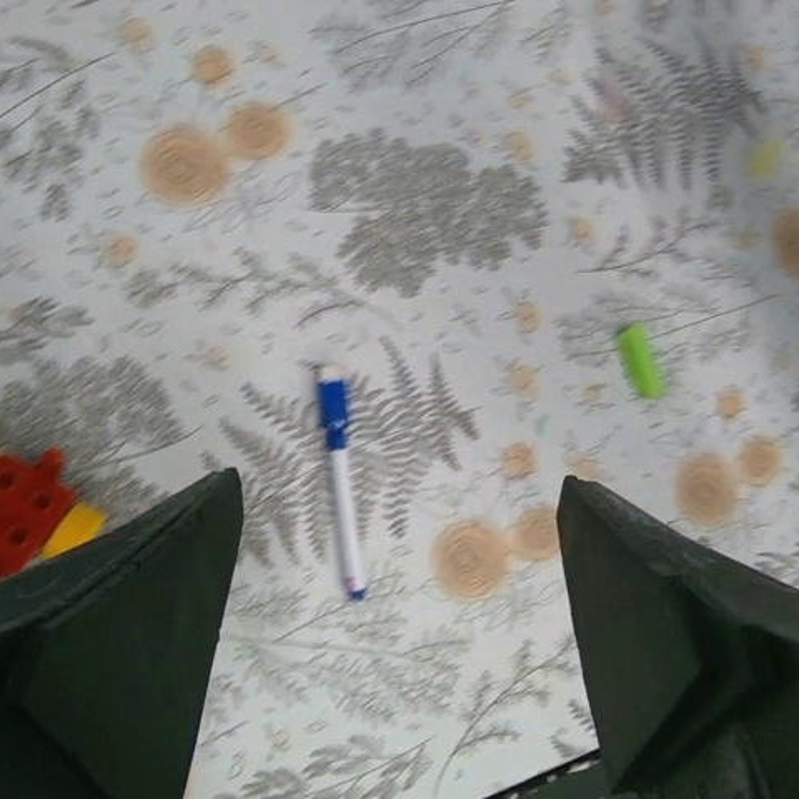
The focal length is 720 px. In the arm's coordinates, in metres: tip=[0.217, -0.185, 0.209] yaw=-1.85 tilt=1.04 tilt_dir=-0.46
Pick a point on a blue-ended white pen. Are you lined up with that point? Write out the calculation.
Blue-ended white pen: pixel (340, 483)
Going straight down, the gripper lands at: (282, 505)
Offset right in the picture: about 0.027 m
Offset up in the picture: about 0.011 m
Picture right, in the arm's axes = (cos(yaw), sin(yaw)) = (cos(-1.85), sin(-1.85)) = (-0.276, -0.961)
Picture up, in the arm's axes = (-sin(yaw), cos(yaw)) = (0.961, -0.276)
Move = offset right * picture right + offset up * picture up = 0.027 * (-0.276, -0.961) + 0.011 * (0.961, -0.276) = (0.003, -0.029) m
New position = tip + move = (0.217, -0.185) + (0.003, -0.029) = (0.220, -0.214) m
Length of the move = sqrt(0.003^2 + (-0.029)^2) = 0.029 m
Lined up (within 0.02 m)? 0.029 >= 0.02, so no
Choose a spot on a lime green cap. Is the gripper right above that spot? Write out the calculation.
Lime green cap: pixel (640, 360)
Going straight down, the gripper lands at: (282, 505)
Offset right in the picture: about 0.192 m
Offset up in the picture: about 0.079 m
Picture right, in the arm's axes = (cos(yaw), sin(yaw)) = (cos(-1.85), sin(-1.85)) = (-0.276, -0.961)
Picture up, in the arm's axes = (-sin(yaw), cos(yaw)) = (0.961, -0.276)
Move = offset right * picture right + offset up * picture up = 0.192 * (-0.276, -0.961) + 0.079 * (0.961, -0.276) = (0.023, -0.206) m
New position = tip + move = (0.217, -0.185) + (0.023, -0.206) = (0.240, -0.391) m
Length of the move = sqrt(0.023^2 + (-0.206)^2) = 0.207 m
Lined up (within 0.02 m)? 0.207 >= 0.02, so no
